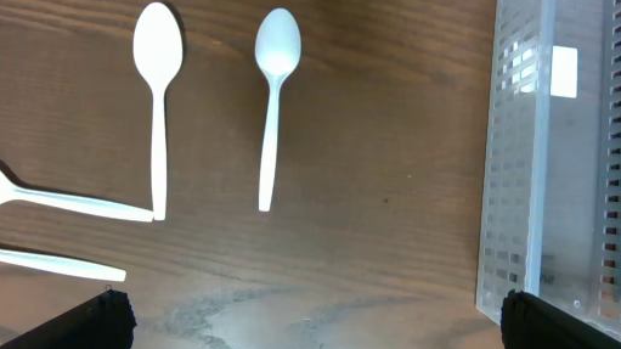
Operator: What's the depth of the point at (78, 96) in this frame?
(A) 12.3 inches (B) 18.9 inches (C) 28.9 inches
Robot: A
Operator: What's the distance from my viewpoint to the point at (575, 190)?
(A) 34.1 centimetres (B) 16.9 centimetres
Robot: A
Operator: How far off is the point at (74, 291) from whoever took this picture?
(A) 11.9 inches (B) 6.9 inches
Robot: A
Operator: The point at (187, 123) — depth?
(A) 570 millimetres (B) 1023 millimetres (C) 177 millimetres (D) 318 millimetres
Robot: D
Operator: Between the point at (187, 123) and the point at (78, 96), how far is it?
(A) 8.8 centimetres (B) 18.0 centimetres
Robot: A
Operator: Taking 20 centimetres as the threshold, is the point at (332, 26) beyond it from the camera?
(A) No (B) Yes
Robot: B
